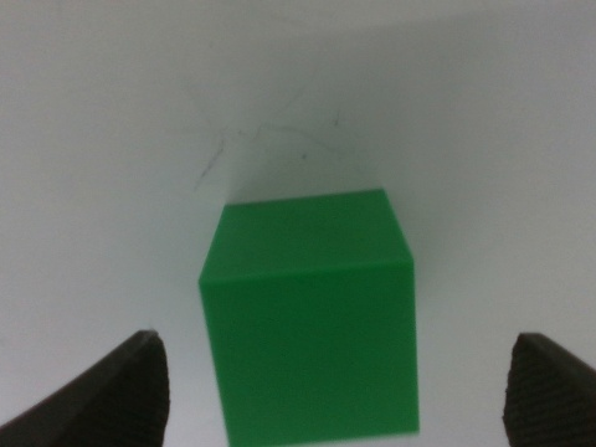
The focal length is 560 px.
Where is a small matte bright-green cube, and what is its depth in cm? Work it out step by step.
Pixel: (309, 316)
Edges: (205, 318), (413, 301)
Apparent size = sqrt((413 - 205)^2 + (318 - 301)^2) = 209 px
Real size ≈ 4.7 cm
Depth = focal length * real size / apparent size = 560 * 4.7 / 209 = 12.6 cm
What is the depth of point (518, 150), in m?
0.162
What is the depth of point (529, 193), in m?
0.167
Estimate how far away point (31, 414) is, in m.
0.083
